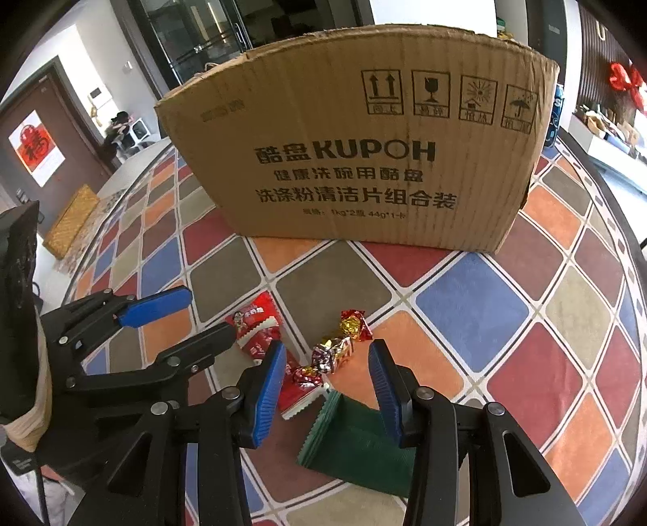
Input: Is the camera more than 340 mm away from point (406, 253)? Return JSON.
Output: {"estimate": false}
Input: Is the camera more than 100 mm away from point (389, 379)? Return JSON.
Output: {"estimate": false}
Input: Is the camera more than 320 mm away from point (467, 342)? Return JSON.
Output: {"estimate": false}
Input: Is the camera more than 70 mm away from point (282, 333)? Return JSON.
Output: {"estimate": true}
Input: Is the camera more than 400 mm away from point (499, 287)? Return JSON.
Output: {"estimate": false}
Input: Is the camera more than 300 mm away from point (238, 368)? Return JSON.
Output: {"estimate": false}
Input: Let me know the depth of point (381, 242). Answer in millimeters. Return JSON.
Output: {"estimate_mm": 187}
Input: how far between point (381, 242) and point (499, 287)
Answer in millimeters. Return JSON.
Output: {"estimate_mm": 97}
